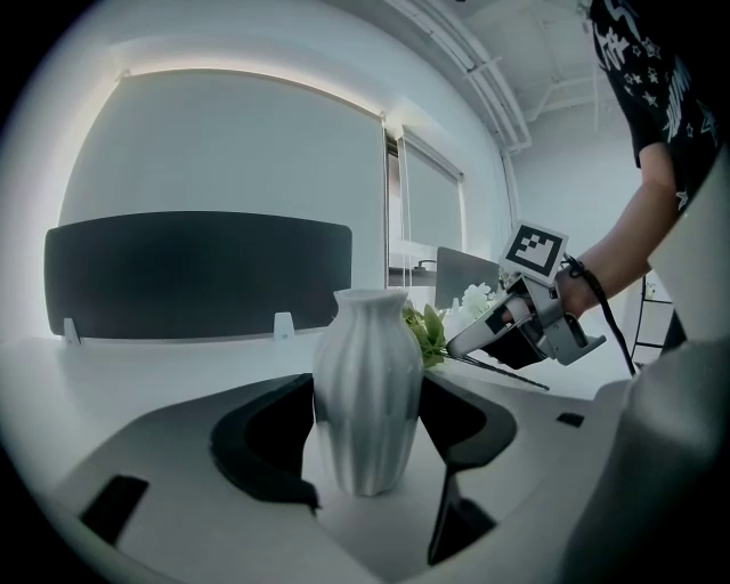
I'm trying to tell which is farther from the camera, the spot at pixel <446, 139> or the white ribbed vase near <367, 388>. the spot at pixel <446, 139>
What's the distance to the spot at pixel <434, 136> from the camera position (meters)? 0.777 meters
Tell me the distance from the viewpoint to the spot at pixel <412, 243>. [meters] 0.855 meters
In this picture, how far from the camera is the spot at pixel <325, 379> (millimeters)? 70 millimeters
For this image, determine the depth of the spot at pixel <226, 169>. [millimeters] 352 millimeters
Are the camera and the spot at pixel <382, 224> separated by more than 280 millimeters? yes
